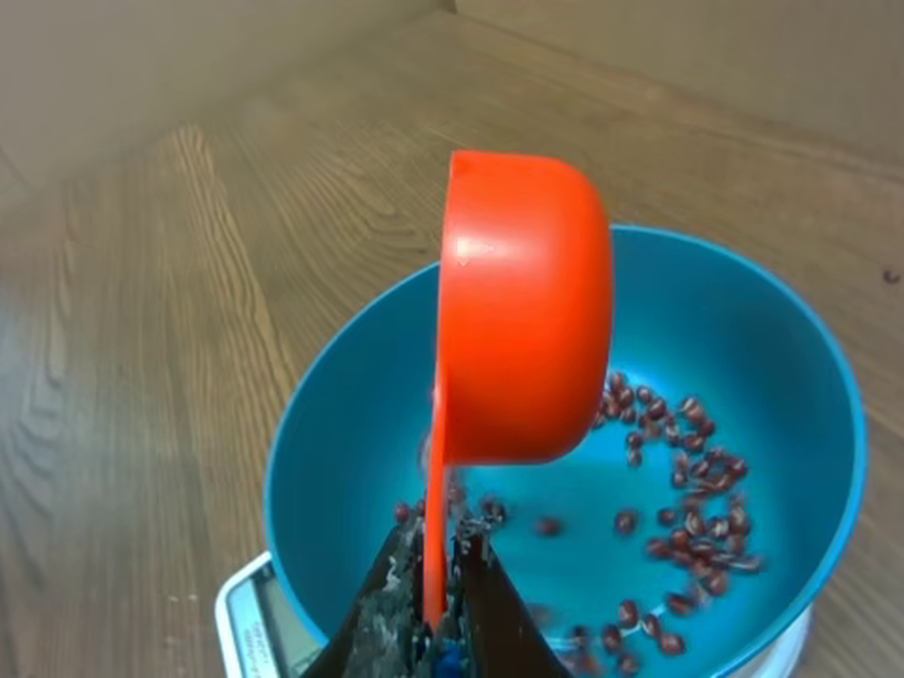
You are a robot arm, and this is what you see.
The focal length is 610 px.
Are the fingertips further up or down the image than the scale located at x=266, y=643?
Up.

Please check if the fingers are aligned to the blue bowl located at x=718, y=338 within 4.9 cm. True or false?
False.

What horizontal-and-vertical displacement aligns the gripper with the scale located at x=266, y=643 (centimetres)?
Left: 7.4 cm, down: 13.9 cm.

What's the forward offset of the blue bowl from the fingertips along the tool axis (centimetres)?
11.8 cm.

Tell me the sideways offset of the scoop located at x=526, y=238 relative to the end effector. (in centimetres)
Right: 1.2 cm.

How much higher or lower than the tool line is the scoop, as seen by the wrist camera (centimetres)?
Up: 4.5 cm.

